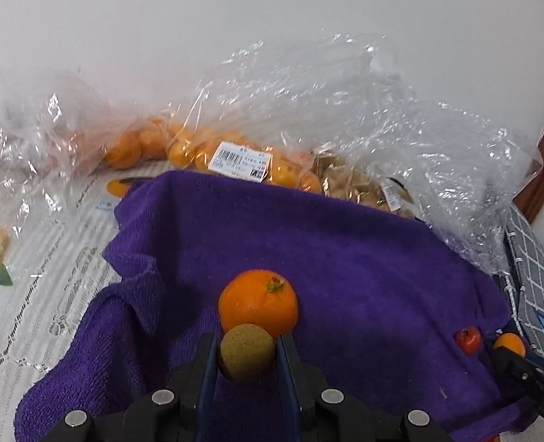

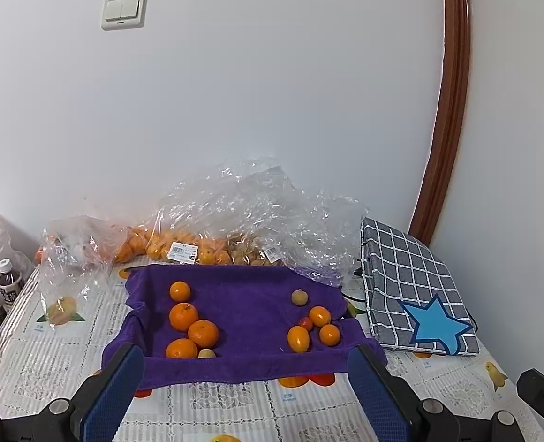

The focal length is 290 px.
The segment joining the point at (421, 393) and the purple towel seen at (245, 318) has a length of 30.2 cm.
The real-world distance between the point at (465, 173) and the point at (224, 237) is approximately 64.4 cm.
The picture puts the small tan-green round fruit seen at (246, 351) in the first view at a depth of 10.1 cm.
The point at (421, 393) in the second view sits 33.0 cm from the camera.
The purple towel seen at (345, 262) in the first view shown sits 23.5 cm from the camera.
